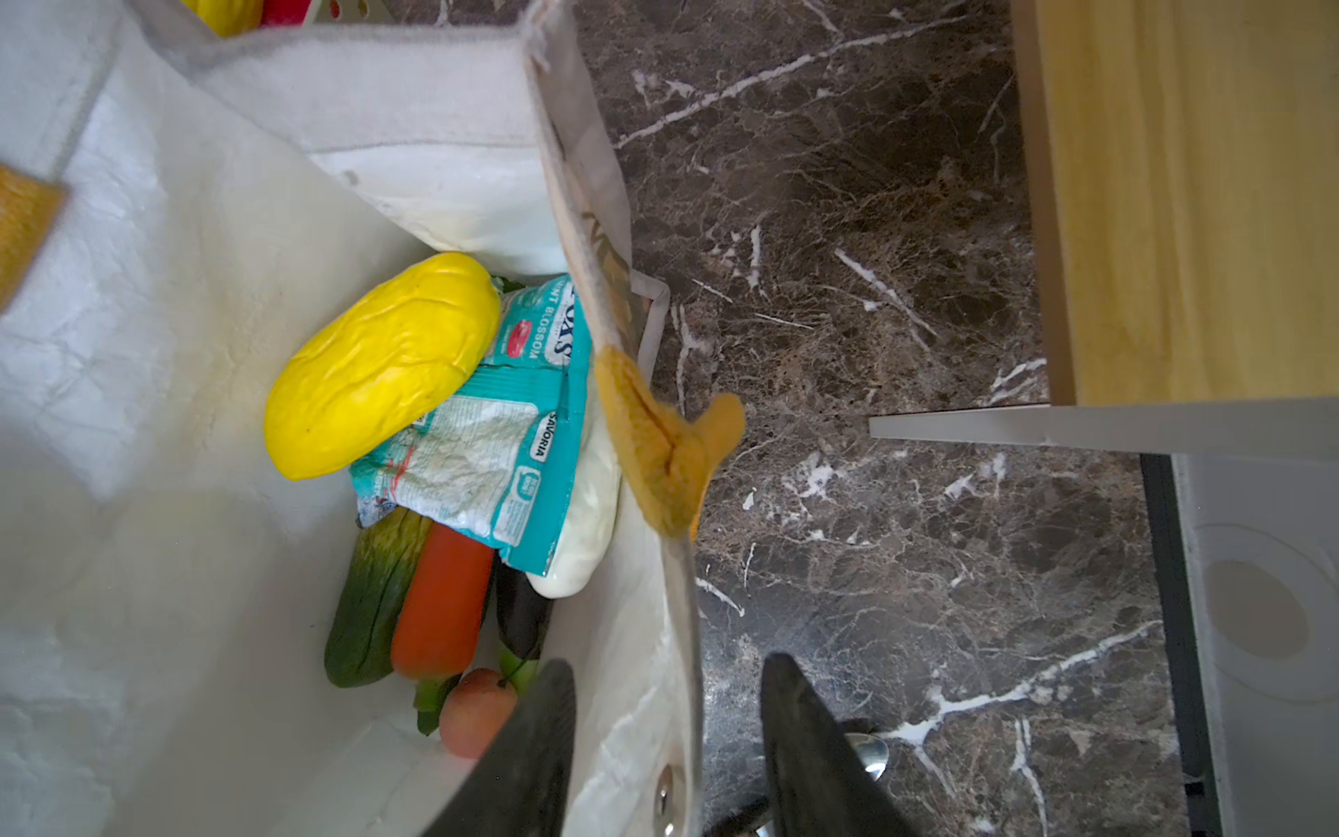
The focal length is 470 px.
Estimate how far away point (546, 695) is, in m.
0.081
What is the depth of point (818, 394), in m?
0.308
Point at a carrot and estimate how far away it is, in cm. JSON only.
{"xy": [439, 623], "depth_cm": 23.9}
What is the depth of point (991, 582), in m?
0.300
